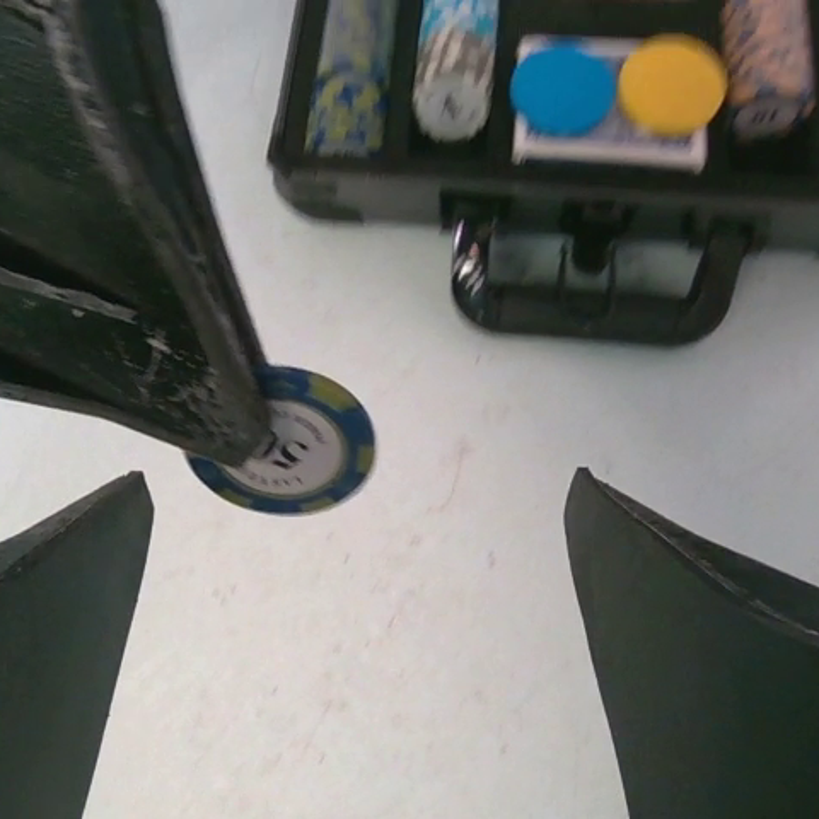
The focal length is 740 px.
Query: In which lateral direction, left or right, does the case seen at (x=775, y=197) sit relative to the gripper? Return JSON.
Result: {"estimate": "right"}
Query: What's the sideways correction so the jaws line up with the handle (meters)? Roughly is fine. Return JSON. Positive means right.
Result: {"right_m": 0.08}
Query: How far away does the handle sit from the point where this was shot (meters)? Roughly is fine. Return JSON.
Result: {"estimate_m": 0.37}
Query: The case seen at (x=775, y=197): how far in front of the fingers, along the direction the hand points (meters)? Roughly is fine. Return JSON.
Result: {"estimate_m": 0.21}
